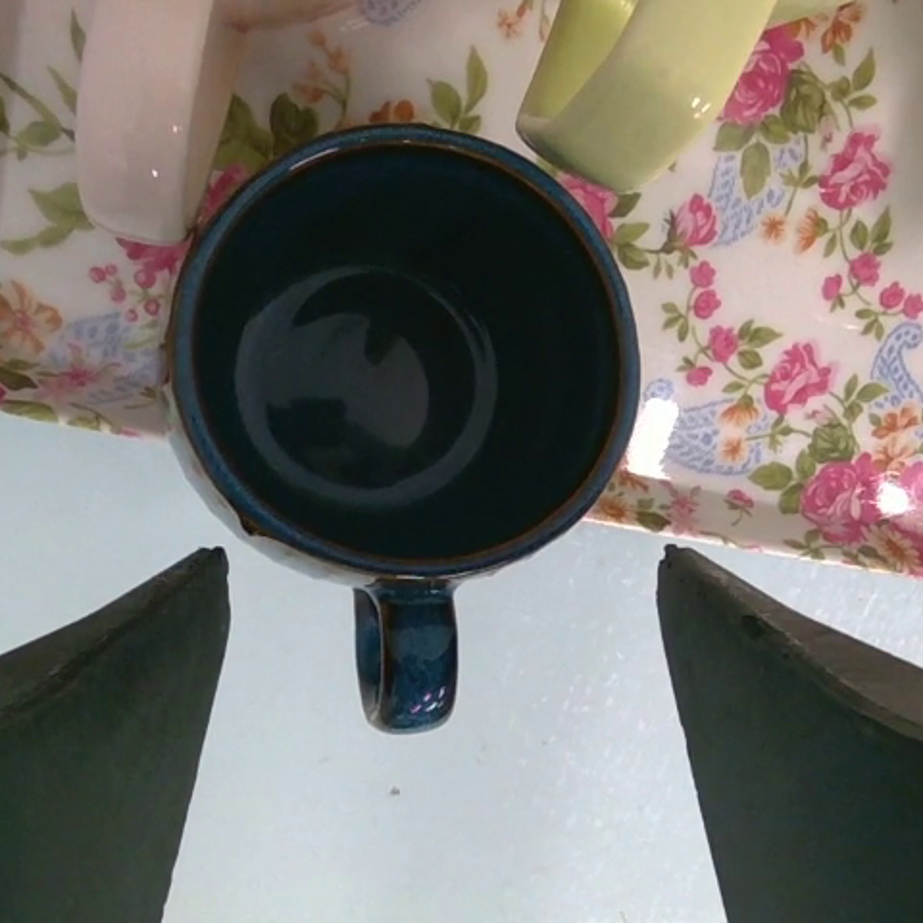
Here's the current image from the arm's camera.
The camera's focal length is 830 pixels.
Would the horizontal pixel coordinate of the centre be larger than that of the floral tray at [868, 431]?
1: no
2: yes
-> 1
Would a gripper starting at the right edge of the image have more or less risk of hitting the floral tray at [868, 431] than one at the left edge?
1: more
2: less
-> 1
